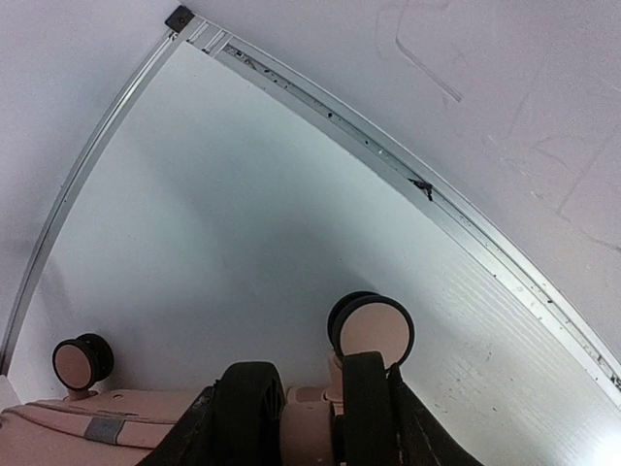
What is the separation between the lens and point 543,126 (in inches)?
4.61

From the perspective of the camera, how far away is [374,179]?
258mm

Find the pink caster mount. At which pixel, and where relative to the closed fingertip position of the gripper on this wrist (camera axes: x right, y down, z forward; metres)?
(309, 427), offset (0.001, 0.000, -0.015)

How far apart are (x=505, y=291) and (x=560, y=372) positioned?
0.343 ft

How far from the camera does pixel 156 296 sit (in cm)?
29.6

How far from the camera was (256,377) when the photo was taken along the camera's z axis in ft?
0.271

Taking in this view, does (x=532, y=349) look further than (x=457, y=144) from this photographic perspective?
Yes

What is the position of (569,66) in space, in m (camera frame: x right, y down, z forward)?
(0.094, -0.059, 0.081)

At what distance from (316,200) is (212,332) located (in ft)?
0.489

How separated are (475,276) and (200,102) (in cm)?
29.0

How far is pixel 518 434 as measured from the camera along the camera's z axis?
22.8cm

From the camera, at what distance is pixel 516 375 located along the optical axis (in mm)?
232

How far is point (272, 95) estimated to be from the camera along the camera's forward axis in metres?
0.279

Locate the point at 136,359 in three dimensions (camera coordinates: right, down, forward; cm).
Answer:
(-17.4, 12.9, 30.0)

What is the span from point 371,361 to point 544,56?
0.121 m

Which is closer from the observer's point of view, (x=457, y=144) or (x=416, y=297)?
(x=457, y=144)

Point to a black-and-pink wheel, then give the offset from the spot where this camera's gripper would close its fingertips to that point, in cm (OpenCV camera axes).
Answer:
(374, 328), offset (4.4, 0.8, 10.8)

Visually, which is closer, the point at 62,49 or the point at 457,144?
the point at 457,144

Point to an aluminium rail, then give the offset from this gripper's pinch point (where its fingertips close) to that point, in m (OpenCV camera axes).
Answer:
(388,160), offset (0.071, -0.114, 0.175)

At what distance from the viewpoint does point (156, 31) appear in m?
0.315
